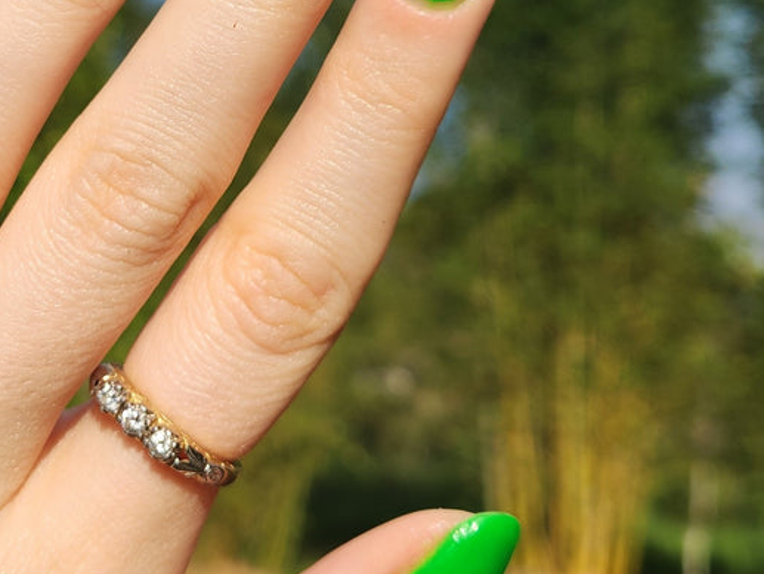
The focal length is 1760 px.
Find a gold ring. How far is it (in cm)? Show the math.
Pixel: (155, 429)
Opposite edges: (90, 376), (228, 484)
Apparent size = sqrt((228 - 90)^2 + (484 - 376)^2) = 175 px
Physical size: about 1.9 cm
Depth = focal length * physical size / apparent size = 1760 * 1.9 / 175 = 19.1 cm
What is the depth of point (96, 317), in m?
0.195
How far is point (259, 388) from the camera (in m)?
0.198
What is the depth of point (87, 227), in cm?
19.6
